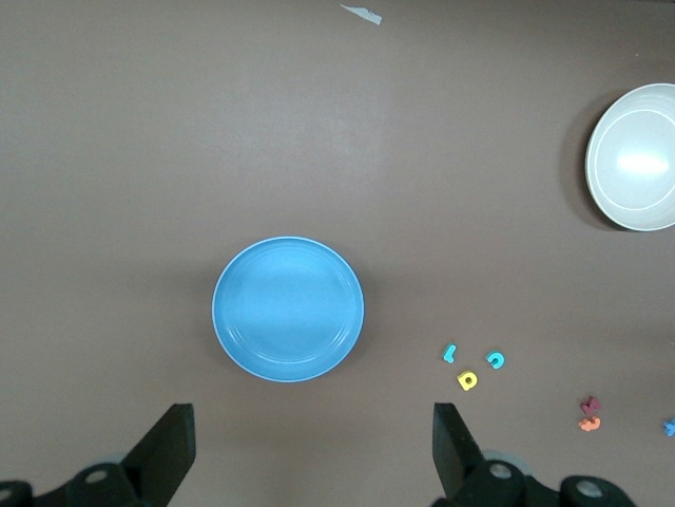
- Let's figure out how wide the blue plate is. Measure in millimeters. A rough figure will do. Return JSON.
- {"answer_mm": 198}
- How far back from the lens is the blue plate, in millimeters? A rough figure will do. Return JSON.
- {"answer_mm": 557}
